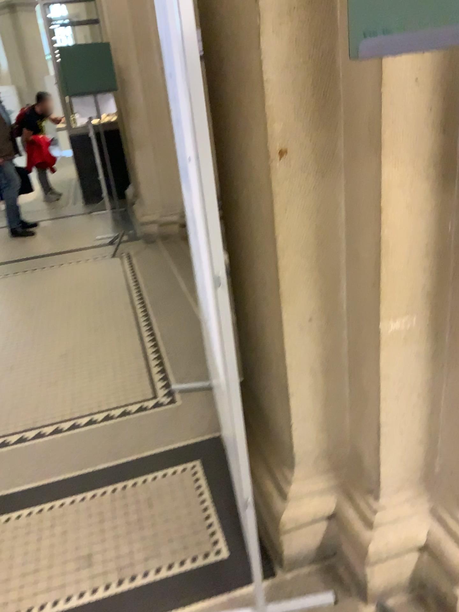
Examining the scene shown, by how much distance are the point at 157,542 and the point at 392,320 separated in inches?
44.8

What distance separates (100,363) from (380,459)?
195cm

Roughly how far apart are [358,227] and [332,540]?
100 cm

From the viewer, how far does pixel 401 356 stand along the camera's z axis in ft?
4.17

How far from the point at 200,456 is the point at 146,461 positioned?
0.23 meters

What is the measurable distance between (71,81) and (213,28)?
3506mm

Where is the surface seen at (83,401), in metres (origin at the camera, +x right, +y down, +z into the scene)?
(-0.75, 0.50, 2.61)

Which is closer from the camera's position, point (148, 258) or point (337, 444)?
point (337, 444)

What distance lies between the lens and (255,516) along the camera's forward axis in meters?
1.62

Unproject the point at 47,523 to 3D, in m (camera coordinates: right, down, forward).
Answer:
(-0.68, 0.81, 1.89)

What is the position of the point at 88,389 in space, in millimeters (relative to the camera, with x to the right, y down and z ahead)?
(-755, 454, 2711)

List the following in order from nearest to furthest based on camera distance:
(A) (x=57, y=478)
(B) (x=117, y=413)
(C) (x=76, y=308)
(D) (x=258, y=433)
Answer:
(D) (x=258, y=433), (A) (x=57, y=478), (B) (x=117, y=413), (C) (x=76, y=308)

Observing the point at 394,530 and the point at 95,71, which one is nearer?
the point at 394,530

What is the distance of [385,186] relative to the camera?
1.08m

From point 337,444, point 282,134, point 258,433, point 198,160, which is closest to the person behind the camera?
point 198,160

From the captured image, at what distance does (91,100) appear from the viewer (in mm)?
4477

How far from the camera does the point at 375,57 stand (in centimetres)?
78

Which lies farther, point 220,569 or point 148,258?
point 148,258

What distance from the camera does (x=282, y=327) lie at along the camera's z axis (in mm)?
1391

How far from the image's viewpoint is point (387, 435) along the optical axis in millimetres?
1354

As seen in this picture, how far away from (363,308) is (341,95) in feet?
1.64

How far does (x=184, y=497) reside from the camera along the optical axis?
1923mm

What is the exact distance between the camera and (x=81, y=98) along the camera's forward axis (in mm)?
4461
